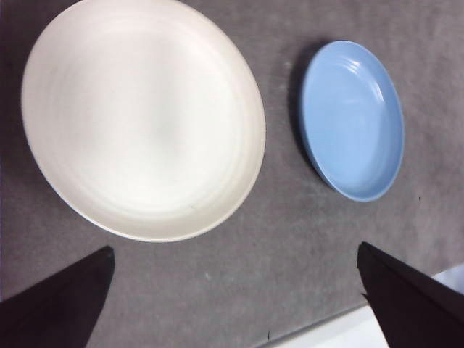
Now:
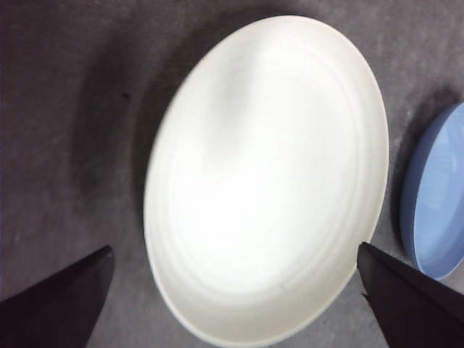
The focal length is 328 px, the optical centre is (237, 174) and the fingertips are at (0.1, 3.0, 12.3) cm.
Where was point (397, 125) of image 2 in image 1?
[278, 74]
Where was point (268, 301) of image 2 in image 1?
[181, 218]
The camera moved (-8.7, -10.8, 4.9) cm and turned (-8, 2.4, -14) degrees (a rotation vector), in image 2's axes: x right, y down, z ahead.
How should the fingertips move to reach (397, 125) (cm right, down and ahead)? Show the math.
Match in image 1: (278, 74)
Lens distortion: small
Corrected for the turn = (278, 74) rotated by (8, -2.4, 14) degrees = (296, 35)
Parallax in x = 296 - 397 = -101 px
Pixels from centre = 296 - 237 = 59 px
Depth = (focal length · move right - pixels from centre · move ahead) / parallax = (328 · (-8.7) - 59 · 4.9) / (-101) = (-2853.6 - 289.1) / (-101) = -3142.7 / (-101) = 31.1 cm
Right of the camera ≈ 15.0 cm
Down from the camera ≈ -4.6 cm
From the fingertips = (right, down, depth) - fingertips = (15.0, -4.6, 31.1) - (0.1, 3.0, 12.3) = (14.9, -7.6, 18.8) cm
Is that point where the fingertips would close? no
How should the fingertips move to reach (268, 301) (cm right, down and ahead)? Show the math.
Match in image 1: (181, 218)
Lens distortion: small
Corrected for the turn = (181, 218) rotated by (8, -2.4, 14) degrees = (164, 156)
Parallax in y = 156 - 301 = -145 px
Pixels from centre = 156 - 174 = -18 px
Depth = (focal length · move down - pixels from centre · move ahead) / parallax = (328 · (-10.8) - (-18) · 4.9) / (-145) = (-3542.4 - (-88.2)) / (-145) = -3454.2 / (-145) = 23.8 cm
Right of the camera = (x - centre x) · depth / focal length = (268 - 237) · 23.8 / 328 = 2.2 cm
Down from the camera = (y - centre y) · depth / focal length = (301 - 174) · 23.8 / 328 = 9.2 cm
From the fingertips = (right, down, depth) - fingertips = (2.2, 9.2, 23.8) - (0.1, 3.0, 12.3) = (2.1, 6.2, 11.5) cm
Is that point where the fingertips would close? no
